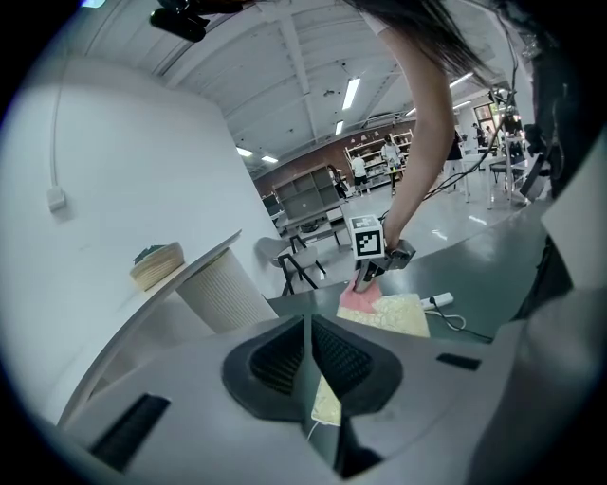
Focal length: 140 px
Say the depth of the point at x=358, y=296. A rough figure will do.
Its depth is about 0.4 m.

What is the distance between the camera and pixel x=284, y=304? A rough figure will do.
About 1.2 m.

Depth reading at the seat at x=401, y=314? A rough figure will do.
Looks like 0.3 m.

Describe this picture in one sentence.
A wide-angle view from a gripper shows a person's arm reaching down with a marker-tagged tool to pink and pale yellow fabric on a dark table, with chairs, shelves and people in the room behind.

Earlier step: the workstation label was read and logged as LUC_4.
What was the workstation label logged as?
The workstation label was logged as LUC_4.

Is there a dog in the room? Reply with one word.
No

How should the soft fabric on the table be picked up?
Pinch a fold of it gently between the jaws and lift it slowly so it doesn't snag on anything nearby.

